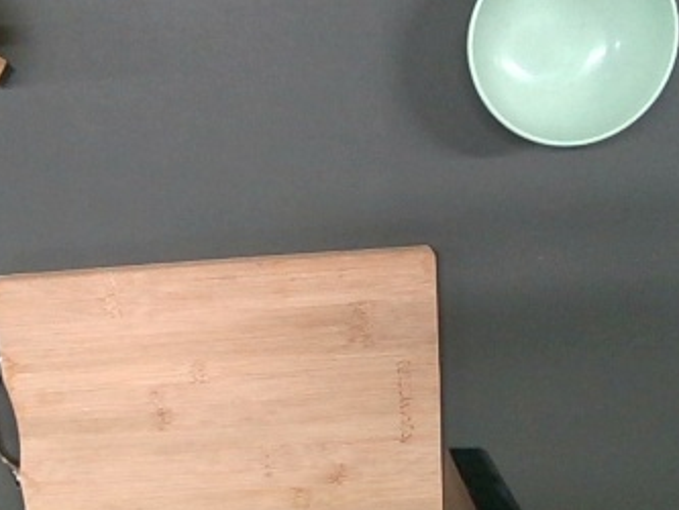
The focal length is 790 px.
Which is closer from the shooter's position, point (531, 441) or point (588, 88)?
point (588, 88)

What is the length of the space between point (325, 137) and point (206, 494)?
0.295m

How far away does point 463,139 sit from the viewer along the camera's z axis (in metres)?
0.577

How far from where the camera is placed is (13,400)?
1.944 feet

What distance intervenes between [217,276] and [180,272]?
0.089 feet

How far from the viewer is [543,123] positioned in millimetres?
546

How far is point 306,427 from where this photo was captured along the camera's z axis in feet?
2.023

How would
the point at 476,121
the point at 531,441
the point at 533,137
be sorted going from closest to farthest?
the point at 533,137, the point at 476,121, the point at 531,441

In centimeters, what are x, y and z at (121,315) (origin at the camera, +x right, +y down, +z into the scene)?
(-16.3, 4.4, 58.0)

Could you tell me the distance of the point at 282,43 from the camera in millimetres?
547

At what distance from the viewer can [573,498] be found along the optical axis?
66.7cm

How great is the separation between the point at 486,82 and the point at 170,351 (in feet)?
0.982

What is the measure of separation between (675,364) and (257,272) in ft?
1.087

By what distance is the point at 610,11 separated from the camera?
0.538m

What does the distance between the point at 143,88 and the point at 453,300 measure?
278 millimetres

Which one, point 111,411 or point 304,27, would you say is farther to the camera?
point 111,411

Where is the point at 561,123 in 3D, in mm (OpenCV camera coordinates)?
(149, -90, 547)

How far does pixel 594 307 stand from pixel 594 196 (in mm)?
86

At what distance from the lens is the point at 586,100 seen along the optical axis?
0.552 m

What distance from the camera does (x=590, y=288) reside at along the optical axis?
0.617 meters

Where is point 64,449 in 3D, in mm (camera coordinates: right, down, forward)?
(-215, 151, 608)

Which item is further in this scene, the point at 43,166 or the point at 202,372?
the point at 202,372

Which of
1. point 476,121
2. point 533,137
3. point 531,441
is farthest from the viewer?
point 531,441
